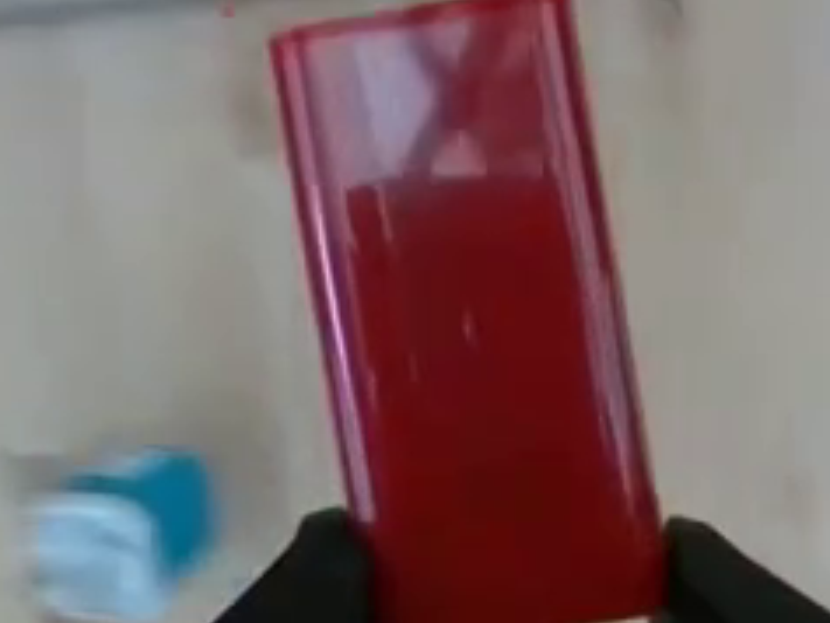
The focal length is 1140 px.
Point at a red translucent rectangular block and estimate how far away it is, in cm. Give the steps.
Pixel: (429, 92)
Endpoints: (324, 347), (618, 297)
Size in the image = √((618 - 324)² + (347 - 297)²) = 298 px
Physical size ≈ 2.5 cm
Distance = focal length · physical size / size in the image = 1140 · 2.5 / 298 = 9.6 cm
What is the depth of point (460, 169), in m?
0.096
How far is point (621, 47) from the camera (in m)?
0.252
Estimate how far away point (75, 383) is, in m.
0.316
